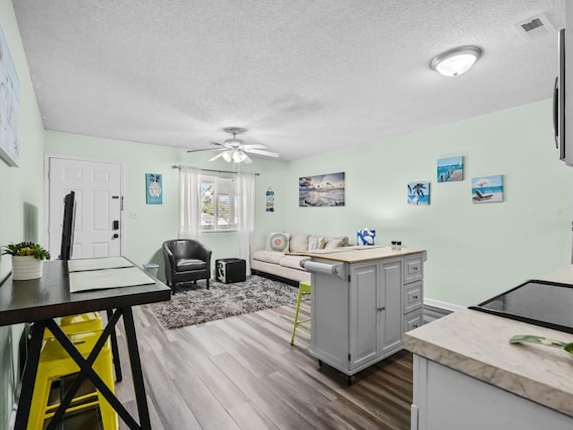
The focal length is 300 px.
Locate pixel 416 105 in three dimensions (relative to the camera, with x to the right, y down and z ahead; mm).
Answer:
(1437, -1222, 3382)

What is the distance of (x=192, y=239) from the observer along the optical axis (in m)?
5.39

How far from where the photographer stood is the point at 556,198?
3.24m

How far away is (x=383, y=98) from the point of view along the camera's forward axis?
125 inches

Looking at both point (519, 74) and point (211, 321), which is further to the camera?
point (211, 321)

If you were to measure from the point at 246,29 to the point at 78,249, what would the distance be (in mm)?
4130

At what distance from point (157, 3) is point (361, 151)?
158 inches

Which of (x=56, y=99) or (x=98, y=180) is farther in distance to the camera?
(x=98, y=180)

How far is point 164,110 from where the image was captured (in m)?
3.41

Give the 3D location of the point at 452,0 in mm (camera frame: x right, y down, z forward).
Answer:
(955, -1239, 1764)

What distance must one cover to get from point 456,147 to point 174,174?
4449 millimetres

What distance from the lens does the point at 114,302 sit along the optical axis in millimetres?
1130

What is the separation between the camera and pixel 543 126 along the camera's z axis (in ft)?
10.8

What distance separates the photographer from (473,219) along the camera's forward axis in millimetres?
3801

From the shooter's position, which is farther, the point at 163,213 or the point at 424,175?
the point at 163,213

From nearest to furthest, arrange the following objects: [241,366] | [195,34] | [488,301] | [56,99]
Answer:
[488,301], [195,34], [241,366], [56,99]

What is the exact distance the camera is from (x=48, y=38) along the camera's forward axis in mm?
2044

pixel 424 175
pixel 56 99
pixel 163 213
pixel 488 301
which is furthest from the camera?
pixel 163 213

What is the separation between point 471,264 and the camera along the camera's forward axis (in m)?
3.82

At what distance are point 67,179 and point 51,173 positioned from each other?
0.68 ft

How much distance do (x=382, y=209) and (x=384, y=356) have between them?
9.06ft

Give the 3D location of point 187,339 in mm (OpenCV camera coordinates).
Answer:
(-994, 1250, 2935)

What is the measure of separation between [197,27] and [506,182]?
3.62 m
